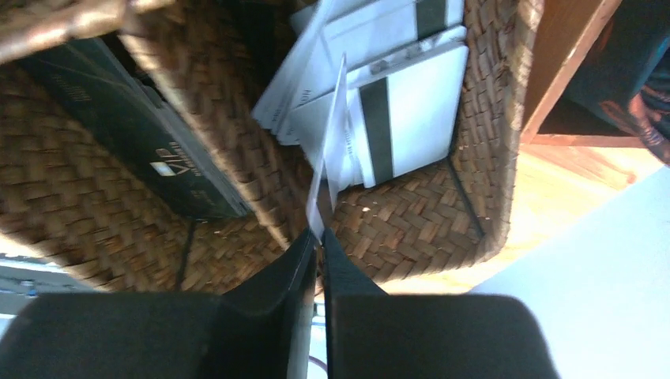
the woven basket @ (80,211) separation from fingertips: 117 mm
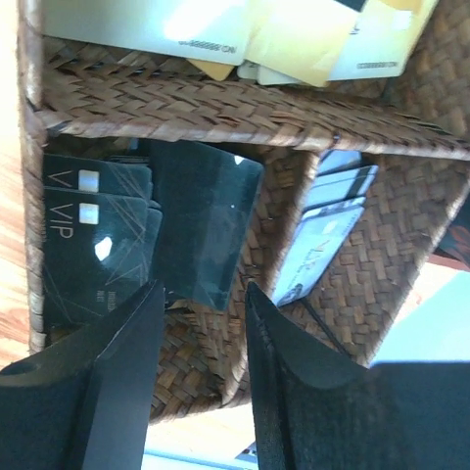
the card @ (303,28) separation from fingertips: 125 mm
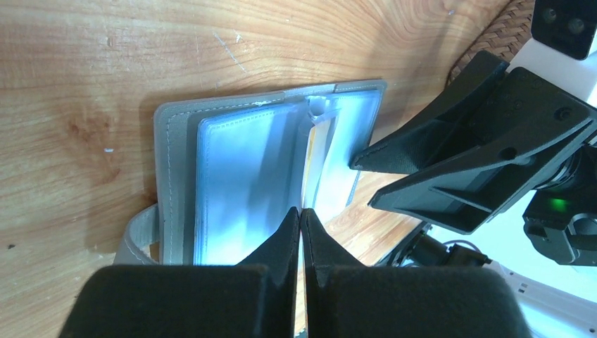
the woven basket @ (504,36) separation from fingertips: 305 mm
